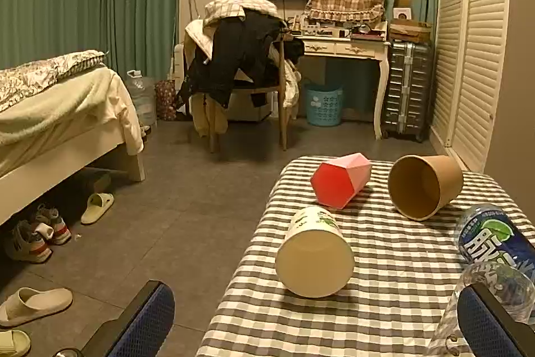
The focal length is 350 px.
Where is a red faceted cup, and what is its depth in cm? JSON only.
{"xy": [340, 180], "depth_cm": 45.7}
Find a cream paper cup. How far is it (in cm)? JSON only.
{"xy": [314, 251], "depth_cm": 29.8}
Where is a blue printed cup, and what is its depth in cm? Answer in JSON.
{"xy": [499, 245], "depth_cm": 29.5}
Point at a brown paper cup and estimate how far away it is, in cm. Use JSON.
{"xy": [424, 185], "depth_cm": 50.0}
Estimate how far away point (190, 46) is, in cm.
182.6
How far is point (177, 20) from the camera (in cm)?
276.3
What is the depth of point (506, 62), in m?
1.108
